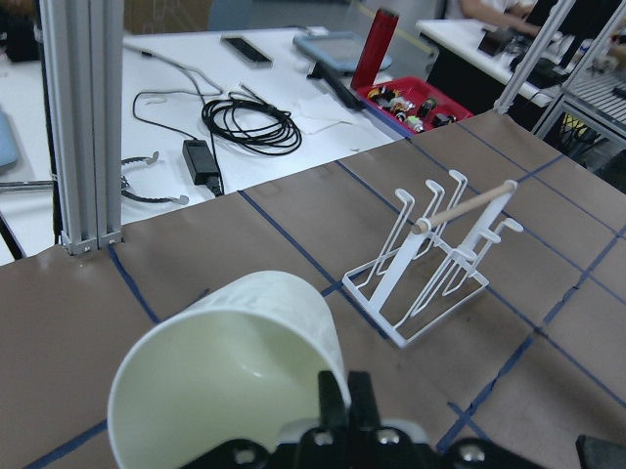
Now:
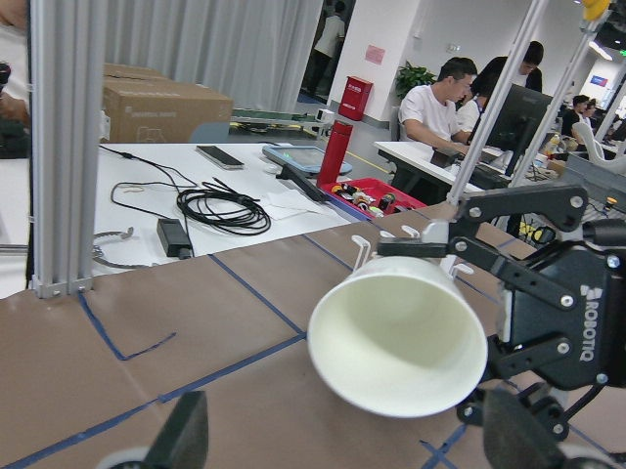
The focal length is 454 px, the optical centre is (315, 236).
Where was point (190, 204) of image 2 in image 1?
[216, 118]
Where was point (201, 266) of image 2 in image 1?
[232, 206]
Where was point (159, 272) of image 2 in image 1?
[190, 216]
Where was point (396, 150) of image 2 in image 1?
[441, 34]
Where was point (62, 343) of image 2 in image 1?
[97, 306]
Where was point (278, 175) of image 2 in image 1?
[309, 74]
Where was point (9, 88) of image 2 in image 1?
out of view
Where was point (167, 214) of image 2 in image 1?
[193, 131]
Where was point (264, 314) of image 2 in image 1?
[297, 263]
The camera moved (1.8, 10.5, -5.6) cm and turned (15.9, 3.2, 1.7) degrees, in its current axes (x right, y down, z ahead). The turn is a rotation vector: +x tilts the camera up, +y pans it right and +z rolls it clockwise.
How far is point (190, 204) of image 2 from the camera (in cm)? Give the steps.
Match in image 1: (216, 118)
Lens distortion: small
Corrected for the turn = (216, 118) rotated by (-15.9, -3.2, -1.7) degrees = (191, 249)
Disparity in y = 249 - 204 = 45 px
Pixels from centre = 249 - 236 = 13 px
Depth = (focal length * move down - pixels from centre * move ahead) / disparity = (454 * 10.5 - 13 * (-5.6)) / 45 = (4767 - (-72.8)) / 45 = 4839.8 / 45 = 107.6 cm
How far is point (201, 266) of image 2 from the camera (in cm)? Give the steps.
Match in image 1: (232, 206)
Lens distortion: small
Corrected for the turn = (232, 206) rotated by (-15.9, -3.2, -1.7) degrees = (204, 337)
Disparity in y = 337 - 266 = 71 px
Pixels from centre = 337 - 236 = 101 px
Depth = (focal length * move down - pixels from centre * move ahead) / disparity = (454 * 10.5 - 101 * (-5.6)) / 71 = (4767 - (-565.6)) / 71 = 5332.6 / 71 = 75.1 cm
